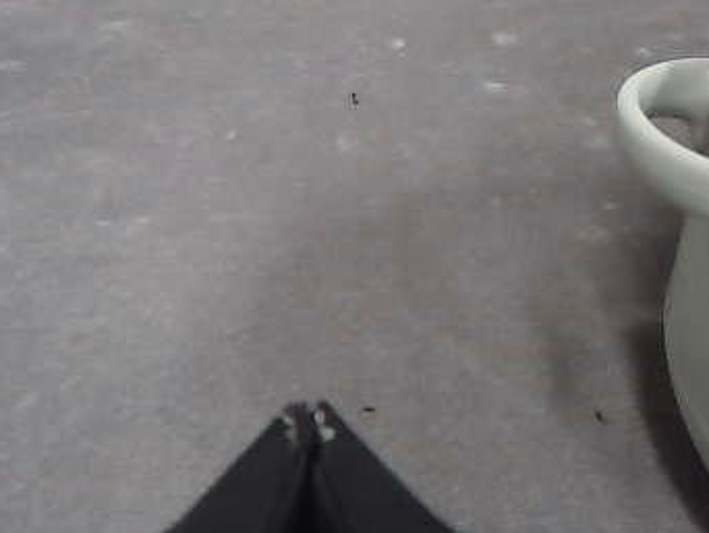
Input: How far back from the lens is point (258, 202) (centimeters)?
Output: Somewhere near 42.4 centimeters.
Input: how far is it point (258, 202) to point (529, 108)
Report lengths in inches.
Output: They're about 6.5 inches apart.
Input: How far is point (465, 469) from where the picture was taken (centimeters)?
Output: Depth: 28.9 centimeters.
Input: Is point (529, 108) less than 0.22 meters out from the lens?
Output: nope
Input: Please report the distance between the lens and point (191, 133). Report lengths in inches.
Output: The camera is 19.0 inches from point (191, 133).
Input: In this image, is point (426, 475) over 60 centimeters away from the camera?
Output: nope
